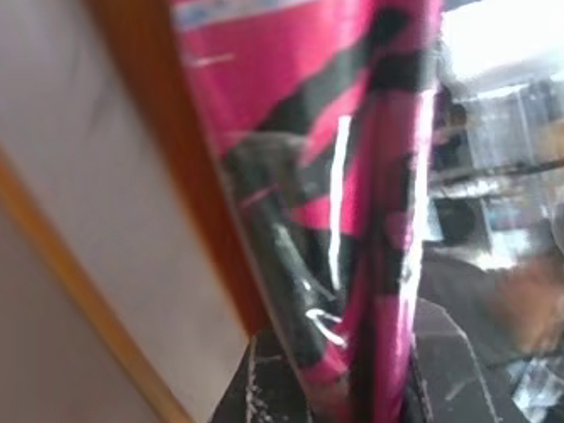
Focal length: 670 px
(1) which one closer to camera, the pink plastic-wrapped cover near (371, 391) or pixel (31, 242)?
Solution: the pink plastic-wrapped cover near (371, 391)
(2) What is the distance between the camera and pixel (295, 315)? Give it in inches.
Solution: 2.5 in
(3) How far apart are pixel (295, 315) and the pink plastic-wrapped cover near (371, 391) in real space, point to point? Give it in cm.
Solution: 1.1 cm
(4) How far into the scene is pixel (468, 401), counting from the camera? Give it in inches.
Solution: 2.6 in
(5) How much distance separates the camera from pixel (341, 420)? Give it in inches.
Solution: 2.5 in
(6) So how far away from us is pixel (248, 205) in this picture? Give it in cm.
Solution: 6.1 cm
